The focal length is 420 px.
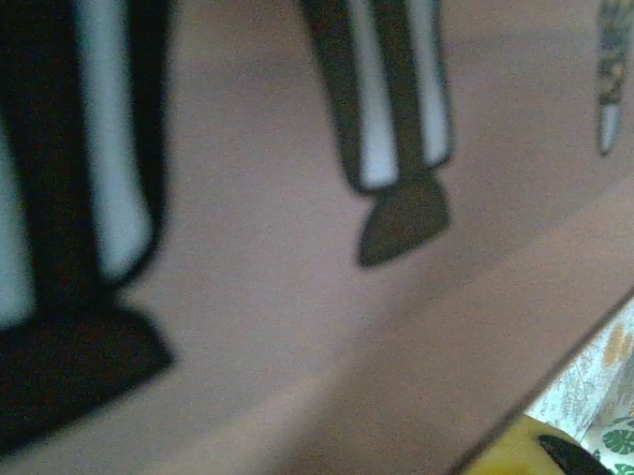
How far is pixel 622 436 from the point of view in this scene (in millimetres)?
325

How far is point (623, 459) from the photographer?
0.31 m

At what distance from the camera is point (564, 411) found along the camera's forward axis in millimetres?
310

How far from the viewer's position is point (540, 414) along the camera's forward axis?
0.28m

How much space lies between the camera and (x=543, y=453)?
58 millimetres

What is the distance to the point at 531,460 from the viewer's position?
57 mm

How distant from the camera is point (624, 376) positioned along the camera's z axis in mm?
398

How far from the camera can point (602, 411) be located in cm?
37.4

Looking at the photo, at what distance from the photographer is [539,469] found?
0.181 ft
